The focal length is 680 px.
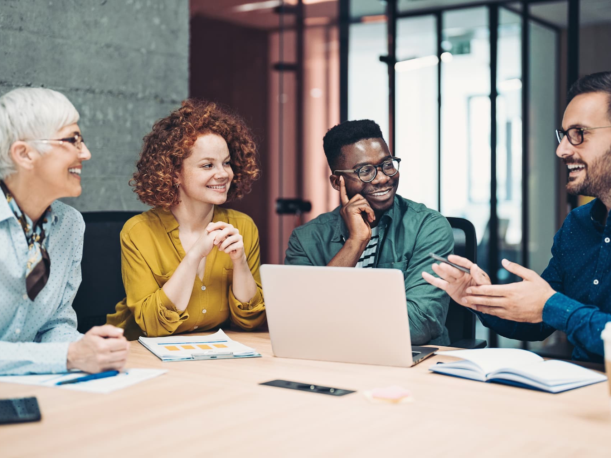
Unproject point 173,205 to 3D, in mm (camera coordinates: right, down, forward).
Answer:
(-451, -80, 2337)

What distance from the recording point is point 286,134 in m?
4.11

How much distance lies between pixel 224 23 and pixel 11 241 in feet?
9.97

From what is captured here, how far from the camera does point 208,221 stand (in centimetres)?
237

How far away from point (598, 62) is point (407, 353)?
3.14 meters

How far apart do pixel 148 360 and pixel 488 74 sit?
142 inches

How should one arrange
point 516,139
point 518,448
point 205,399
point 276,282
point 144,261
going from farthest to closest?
1. point 516,139
2. point 144,261
3. point 276,282
4. point 205,399
5. point 518,448

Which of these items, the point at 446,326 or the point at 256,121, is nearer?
the point at 446,326

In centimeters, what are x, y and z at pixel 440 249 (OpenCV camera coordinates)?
(44, 7, 222)

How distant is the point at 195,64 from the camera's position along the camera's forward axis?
172 inches

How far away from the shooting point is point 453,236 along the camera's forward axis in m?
2.29

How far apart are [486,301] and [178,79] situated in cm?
209

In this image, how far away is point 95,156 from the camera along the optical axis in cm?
288

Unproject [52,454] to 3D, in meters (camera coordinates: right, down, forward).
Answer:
(-0.40, 0.36, 1.08)

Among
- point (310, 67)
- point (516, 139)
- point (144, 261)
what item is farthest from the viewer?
point (516, 139)

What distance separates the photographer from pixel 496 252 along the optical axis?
4427 mm

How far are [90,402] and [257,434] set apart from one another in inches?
15.5

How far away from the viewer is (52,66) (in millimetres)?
2721

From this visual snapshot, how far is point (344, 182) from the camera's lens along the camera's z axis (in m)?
2.40

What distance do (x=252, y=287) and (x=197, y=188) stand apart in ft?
1.24

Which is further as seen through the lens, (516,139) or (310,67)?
(516,139)

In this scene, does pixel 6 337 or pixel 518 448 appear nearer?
pixel 518 448

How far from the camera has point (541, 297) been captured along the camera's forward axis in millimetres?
1658
